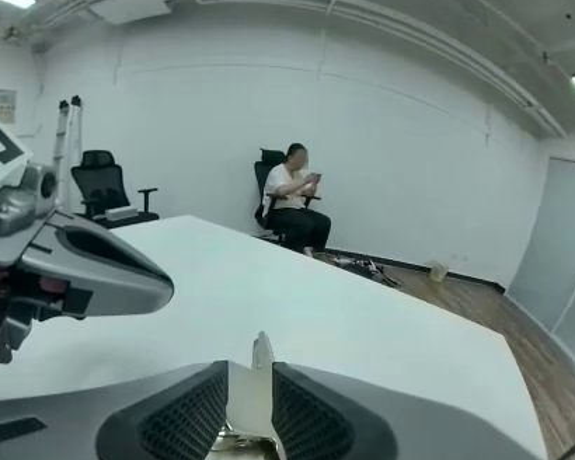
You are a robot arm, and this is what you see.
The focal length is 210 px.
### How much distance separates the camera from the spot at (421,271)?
2.91 m from the camera.

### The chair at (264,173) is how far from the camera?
About 2.19 m from the camera.

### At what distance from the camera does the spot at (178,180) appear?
Depth: 2.37 m.

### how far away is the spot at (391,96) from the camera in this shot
Close to 2.24 m.

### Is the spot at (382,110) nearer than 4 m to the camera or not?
Yes.

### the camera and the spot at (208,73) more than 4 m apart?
No.

